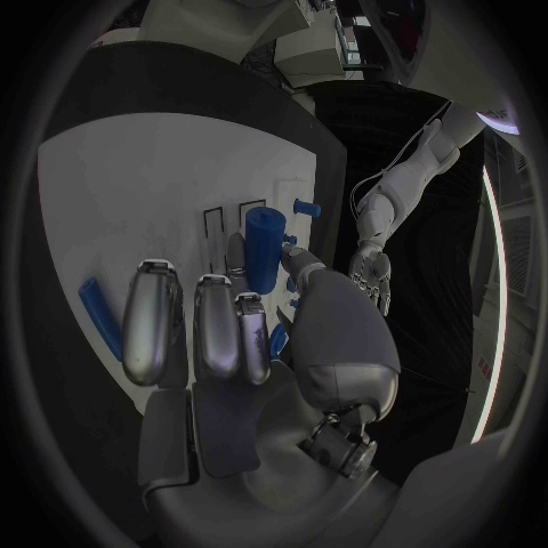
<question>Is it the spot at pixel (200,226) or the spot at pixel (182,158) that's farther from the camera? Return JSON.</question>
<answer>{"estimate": "spot at pixel (200,226)"}</answer>
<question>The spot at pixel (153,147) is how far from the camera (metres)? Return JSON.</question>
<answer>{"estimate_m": 0.07}</answer>
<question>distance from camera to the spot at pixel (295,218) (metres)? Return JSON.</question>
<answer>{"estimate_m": 0.26}</answer>
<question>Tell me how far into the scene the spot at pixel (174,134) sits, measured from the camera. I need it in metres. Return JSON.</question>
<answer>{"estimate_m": 0.08}</answer>
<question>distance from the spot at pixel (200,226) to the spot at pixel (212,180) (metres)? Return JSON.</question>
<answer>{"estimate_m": 0.03}</answer>
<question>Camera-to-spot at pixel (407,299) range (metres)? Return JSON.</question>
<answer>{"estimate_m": 0.70}</answer>
